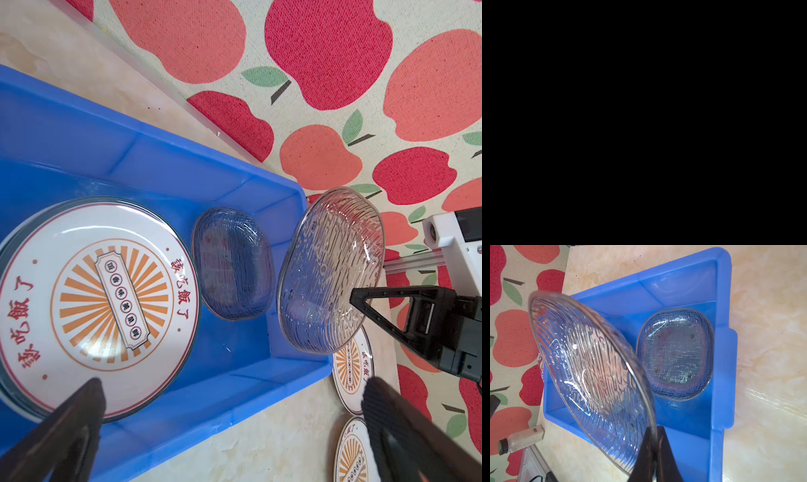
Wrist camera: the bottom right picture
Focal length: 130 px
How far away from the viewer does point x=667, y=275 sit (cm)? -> Approximately 15.8 centimetres.
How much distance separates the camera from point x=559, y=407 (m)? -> Approximately 0.332 metres.
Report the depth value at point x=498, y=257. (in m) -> Approximately 0.383 metres.
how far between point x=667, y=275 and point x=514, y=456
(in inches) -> Approximately 35.0 inches.
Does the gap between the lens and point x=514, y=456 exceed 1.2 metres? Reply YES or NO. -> NO.
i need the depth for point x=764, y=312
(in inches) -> Approximately 7.1 inches.
